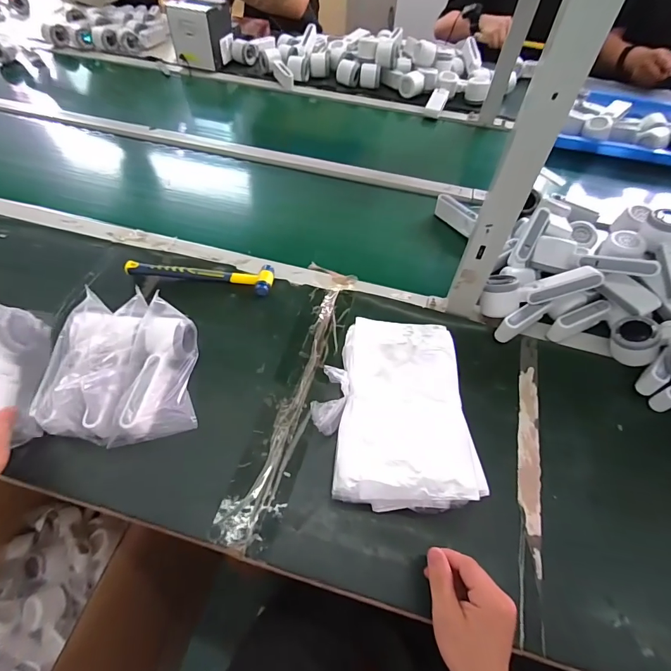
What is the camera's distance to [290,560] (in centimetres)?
43.6

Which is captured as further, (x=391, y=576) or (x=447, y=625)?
(x=391, y=576)

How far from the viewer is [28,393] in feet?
1.667

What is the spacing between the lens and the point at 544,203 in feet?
2.502

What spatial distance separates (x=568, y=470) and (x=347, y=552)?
0.391 meters

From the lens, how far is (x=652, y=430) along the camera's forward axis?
21.52 inches

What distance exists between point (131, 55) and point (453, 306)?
1287 millimetres

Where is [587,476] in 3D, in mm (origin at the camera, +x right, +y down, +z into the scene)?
(376, 211, 587)

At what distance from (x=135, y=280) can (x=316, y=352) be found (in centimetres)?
34.2

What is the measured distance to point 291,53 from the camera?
1.117 m

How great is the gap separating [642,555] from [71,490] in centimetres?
80.8

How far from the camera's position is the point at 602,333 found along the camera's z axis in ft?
2.049

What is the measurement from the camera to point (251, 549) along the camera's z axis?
0.437m

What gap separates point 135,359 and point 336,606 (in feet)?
1.419

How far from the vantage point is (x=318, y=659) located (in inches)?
20.08

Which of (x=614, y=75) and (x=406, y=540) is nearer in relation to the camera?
(x=406, y=540)

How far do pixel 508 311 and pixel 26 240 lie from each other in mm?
844

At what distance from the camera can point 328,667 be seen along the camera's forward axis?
19.94 inches

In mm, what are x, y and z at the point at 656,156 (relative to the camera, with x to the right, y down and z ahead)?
(741, -413, 906)

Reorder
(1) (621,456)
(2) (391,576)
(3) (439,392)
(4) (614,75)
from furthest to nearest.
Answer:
(4) (614,75) → (1) (621,456) → (3) (439,392) → (2) (391,576)

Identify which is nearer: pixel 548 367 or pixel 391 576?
pixel 391 576

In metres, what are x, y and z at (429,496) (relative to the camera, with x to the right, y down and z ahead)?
(0.105, 0.179, 0.437)

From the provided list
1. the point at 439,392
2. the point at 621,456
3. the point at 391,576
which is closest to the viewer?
the point at 391,576
